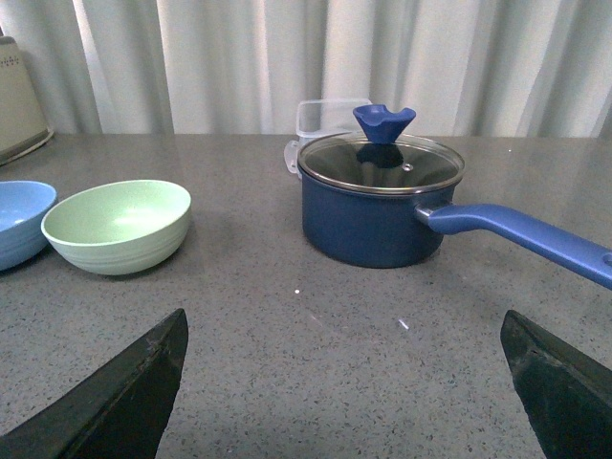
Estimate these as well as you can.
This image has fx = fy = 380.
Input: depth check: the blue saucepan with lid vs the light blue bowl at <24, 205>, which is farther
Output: The light blue bowl, by depth.
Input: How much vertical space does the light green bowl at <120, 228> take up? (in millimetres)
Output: I'd say 56 millimetres.
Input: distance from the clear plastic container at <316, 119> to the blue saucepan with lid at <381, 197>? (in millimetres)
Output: Roughly 464 millimetres.
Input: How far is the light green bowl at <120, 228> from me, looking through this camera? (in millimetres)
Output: That's 427 millimetres.
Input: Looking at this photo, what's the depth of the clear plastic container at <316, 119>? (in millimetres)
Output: I'd say 752 millimetres.
